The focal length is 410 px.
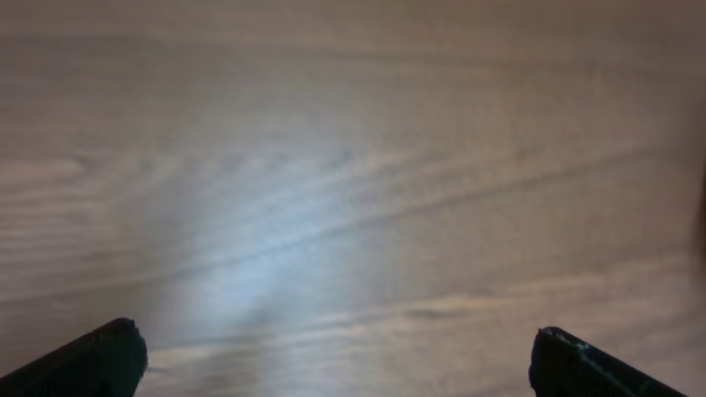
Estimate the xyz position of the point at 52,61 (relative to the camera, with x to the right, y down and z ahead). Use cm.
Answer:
(-19.6, -9.0, 25.9)

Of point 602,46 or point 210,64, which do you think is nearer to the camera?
point 210,64

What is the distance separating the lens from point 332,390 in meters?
0.28

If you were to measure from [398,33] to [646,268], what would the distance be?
333mm

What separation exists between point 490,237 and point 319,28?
22.6 centimetres

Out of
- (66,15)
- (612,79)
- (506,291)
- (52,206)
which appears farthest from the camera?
(612,79)

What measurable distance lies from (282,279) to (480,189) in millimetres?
188

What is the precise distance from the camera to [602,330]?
376 mm

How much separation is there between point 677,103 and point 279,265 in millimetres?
503

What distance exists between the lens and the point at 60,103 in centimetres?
25.5

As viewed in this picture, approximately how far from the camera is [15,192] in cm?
23.6

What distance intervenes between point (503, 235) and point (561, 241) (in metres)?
0.07

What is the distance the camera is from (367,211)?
31.7 centimetres

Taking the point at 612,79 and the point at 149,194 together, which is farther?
the point at 612,79

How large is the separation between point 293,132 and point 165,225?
11.2 centimetres

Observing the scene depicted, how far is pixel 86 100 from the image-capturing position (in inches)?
10.29

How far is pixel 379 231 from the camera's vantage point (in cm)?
31.8

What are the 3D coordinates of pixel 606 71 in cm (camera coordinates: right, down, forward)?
(27.7, -13.9, 45.8)

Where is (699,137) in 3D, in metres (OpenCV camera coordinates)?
(0.404, -0.071, 0.492)

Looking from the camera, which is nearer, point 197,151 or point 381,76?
point 197,151

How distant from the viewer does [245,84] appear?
30.4 centimetres

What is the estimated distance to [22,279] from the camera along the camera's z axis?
0.750ft

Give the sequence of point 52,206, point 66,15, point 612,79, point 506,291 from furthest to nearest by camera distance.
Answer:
point 612,79, point 506,291, point 66,15, point 52,206
